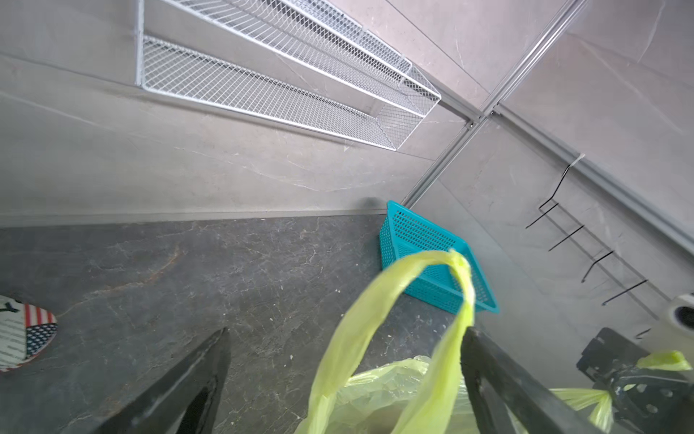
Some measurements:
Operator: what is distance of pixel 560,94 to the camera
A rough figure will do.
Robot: 67 cm.
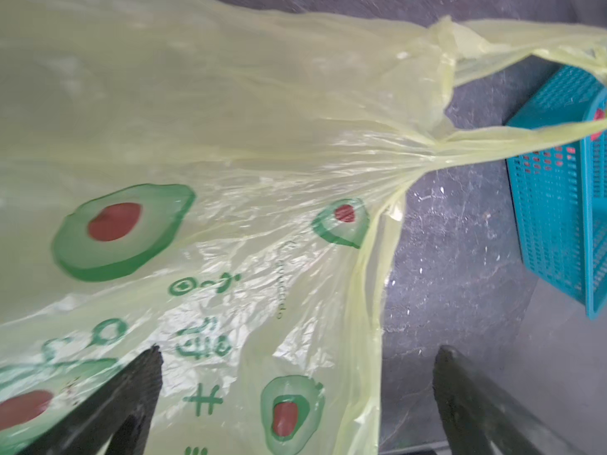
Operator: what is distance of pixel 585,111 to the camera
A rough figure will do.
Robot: 30 cm.
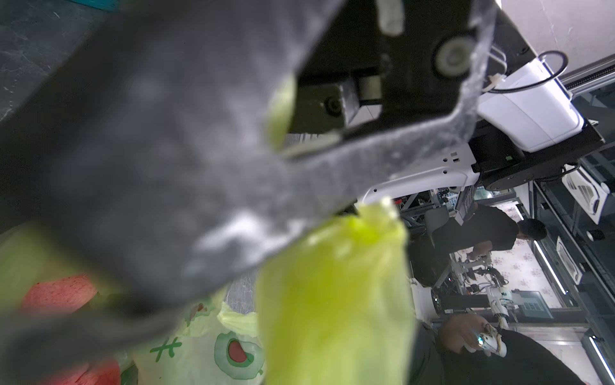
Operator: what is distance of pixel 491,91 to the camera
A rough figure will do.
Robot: 20 cm.
